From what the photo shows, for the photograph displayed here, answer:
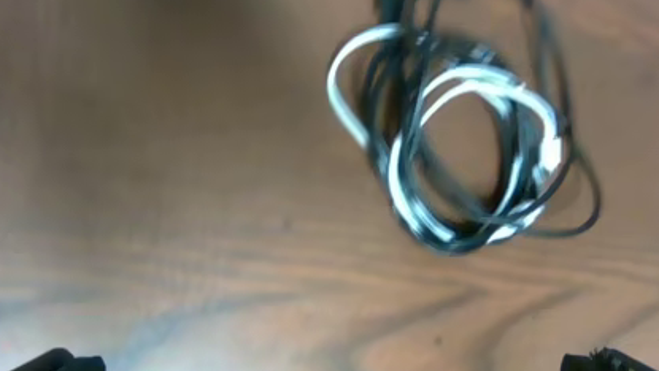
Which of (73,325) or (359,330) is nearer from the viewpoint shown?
(73,325)

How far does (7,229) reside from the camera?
221 mm

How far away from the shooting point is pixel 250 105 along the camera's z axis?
267mm

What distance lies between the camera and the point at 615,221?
1.190 ft

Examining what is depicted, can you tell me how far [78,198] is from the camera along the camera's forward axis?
0.233m

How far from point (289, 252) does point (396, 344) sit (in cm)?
8.2

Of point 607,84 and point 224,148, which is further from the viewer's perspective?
point 607,84

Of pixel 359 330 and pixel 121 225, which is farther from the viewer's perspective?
pixel 359 330

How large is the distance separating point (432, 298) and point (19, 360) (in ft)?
0.689

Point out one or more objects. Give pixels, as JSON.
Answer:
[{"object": "black cables", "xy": [543, 54]}, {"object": "white cable", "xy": [334, 86]}]

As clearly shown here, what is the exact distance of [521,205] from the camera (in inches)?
12.54

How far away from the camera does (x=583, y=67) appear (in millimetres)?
362

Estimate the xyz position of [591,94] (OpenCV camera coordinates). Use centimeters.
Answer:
(18.5, -6.4, 36.3)

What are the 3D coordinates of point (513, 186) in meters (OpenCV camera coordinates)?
(0.114, 0.001, 0.319)

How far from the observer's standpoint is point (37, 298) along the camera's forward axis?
0.223 metres

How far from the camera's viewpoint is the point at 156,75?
25.0 cm

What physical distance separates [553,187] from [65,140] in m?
0.275
